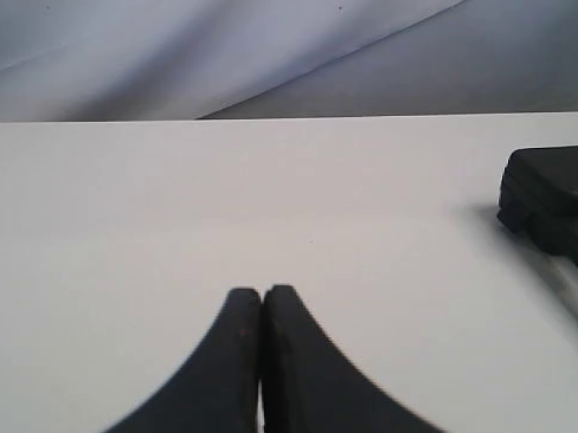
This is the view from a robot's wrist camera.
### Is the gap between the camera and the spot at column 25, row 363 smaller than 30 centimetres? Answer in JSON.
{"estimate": false}

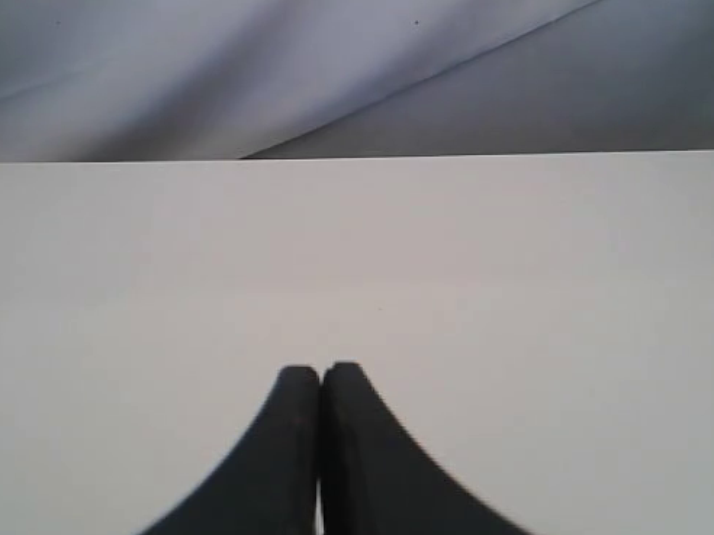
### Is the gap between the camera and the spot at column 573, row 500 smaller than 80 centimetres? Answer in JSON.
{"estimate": true}

